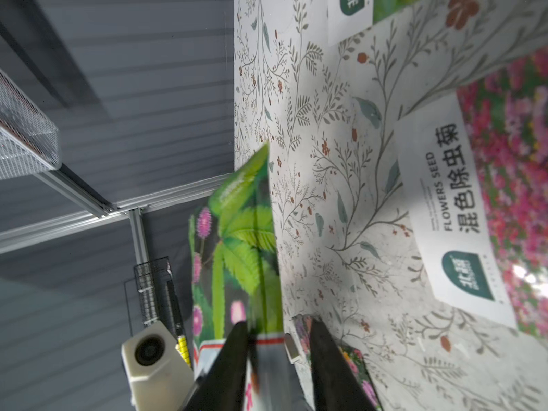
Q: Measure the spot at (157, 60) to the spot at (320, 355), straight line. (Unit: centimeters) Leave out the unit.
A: 53.6
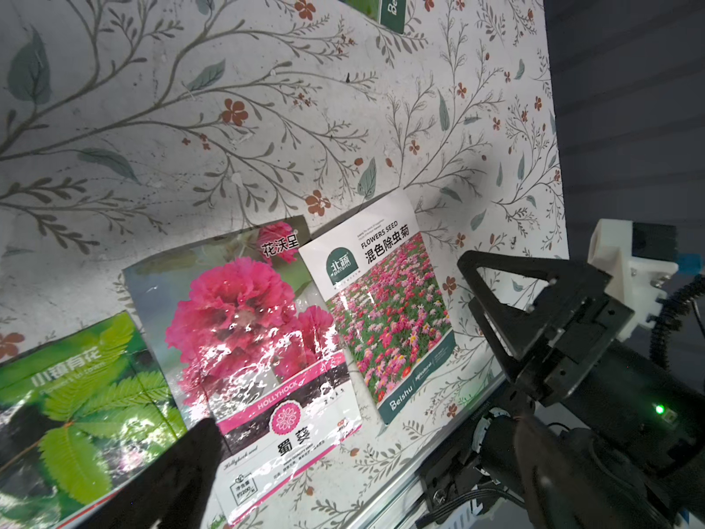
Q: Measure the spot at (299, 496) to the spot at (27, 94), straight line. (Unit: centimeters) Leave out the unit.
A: 28.4
